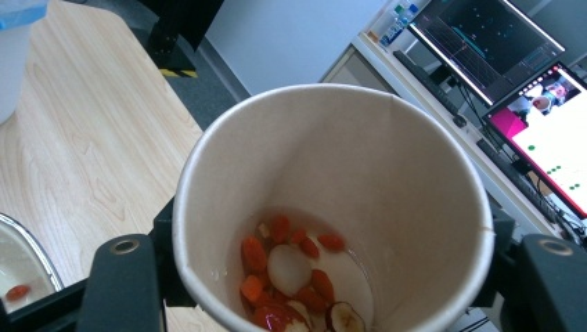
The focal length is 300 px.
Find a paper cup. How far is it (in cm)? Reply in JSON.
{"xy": [332, 208], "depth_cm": 13.4}
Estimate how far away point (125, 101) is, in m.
0.45
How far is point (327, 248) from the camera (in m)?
0.14
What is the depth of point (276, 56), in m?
1.58
